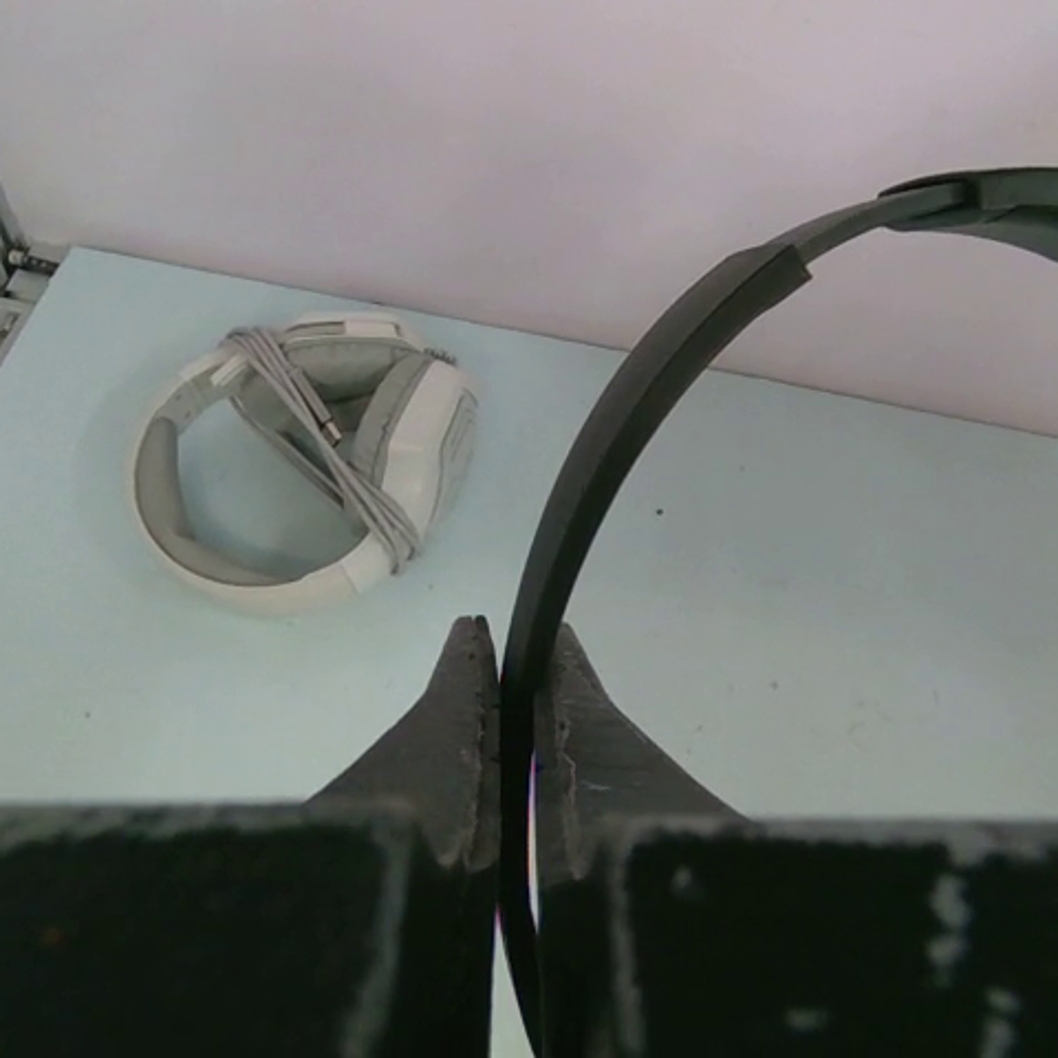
1. Sweeping your eyes across from the left edge, would the white headphones be seen before or after the midpoint?
before
2. If the white headphones were slid straight up to the top edge of the photo, would it still be in the left half?
yes
